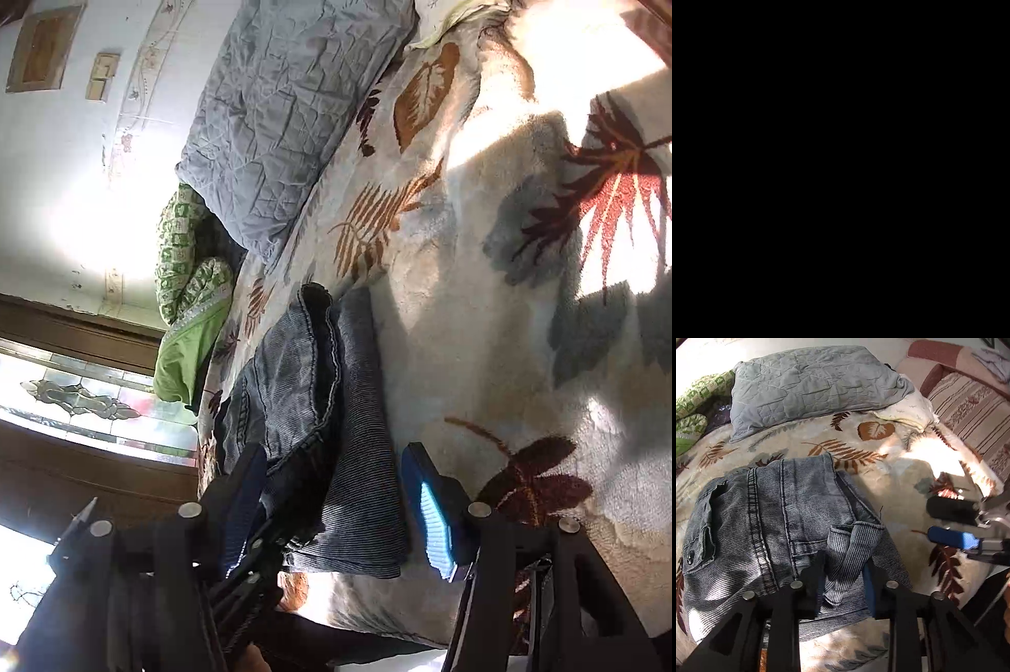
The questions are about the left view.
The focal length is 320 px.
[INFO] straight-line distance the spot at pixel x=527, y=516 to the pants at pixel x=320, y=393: 5.6 inches.
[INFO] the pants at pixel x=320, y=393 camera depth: 8.0 inches.
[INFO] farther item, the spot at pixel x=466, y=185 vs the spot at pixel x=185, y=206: The spot at pixel x=185, y=206.
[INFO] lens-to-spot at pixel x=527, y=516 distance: 3.6 inches.
